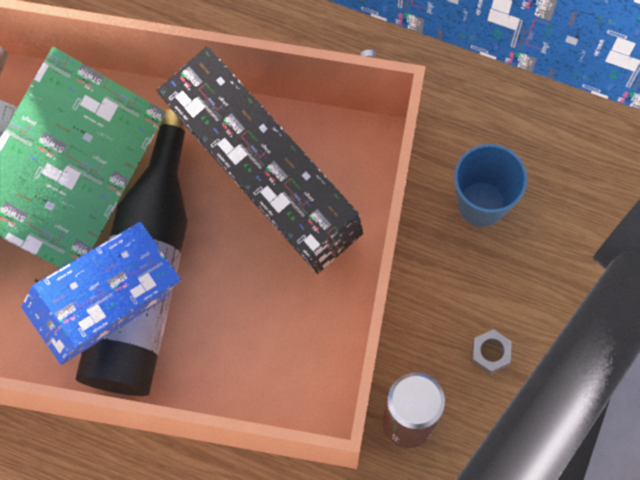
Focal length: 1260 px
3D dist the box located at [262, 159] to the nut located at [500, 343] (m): 0.33
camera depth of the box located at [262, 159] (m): 1.18
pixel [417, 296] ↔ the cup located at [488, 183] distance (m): 0.15
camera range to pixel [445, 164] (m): 1.39
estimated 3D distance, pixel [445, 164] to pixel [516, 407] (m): 0.52
